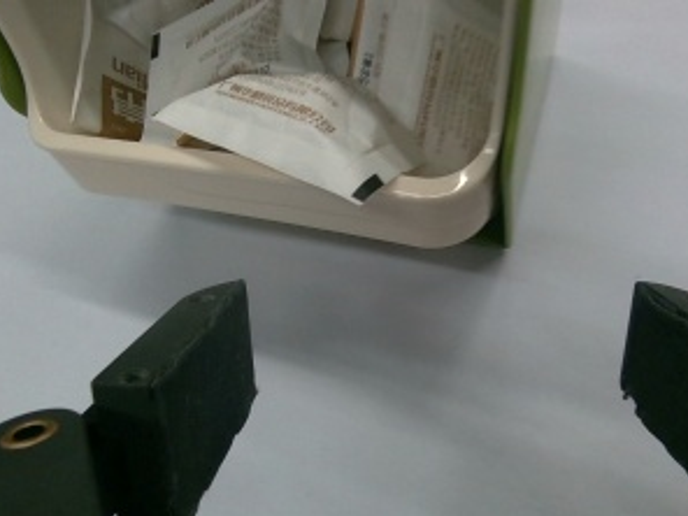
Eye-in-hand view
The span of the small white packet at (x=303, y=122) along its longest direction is 5.1 cm.
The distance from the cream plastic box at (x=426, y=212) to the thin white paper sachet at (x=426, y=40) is 4.4 cm.
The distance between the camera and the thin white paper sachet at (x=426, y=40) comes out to 12.2 cm.
